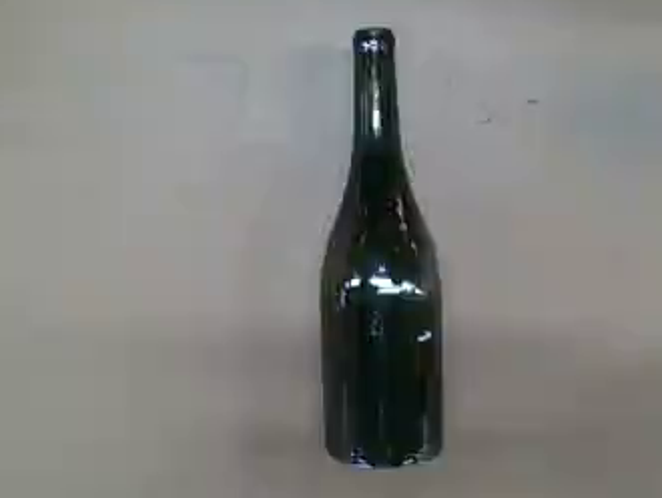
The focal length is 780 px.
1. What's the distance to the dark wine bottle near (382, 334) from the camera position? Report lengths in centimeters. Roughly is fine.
51 centimeters
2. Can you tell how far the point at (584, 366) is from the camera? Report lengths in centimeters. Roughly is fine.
59 centimeters
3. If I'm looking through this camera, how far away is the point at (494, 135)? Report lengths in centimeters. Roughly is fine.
58 centimeters
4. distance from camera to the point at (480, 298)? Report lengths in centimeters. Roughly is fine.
59 centimeters
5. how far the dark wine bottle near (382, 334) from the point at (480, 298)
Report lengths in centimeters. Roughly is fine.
11 centimeters
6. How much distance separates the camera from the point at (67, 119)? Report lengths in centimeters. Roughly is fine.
58 centimeters
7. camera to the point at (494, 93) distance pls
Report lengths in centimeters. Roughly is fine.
58 centimeters
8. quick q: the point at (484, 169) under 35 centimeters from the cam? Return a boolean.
False
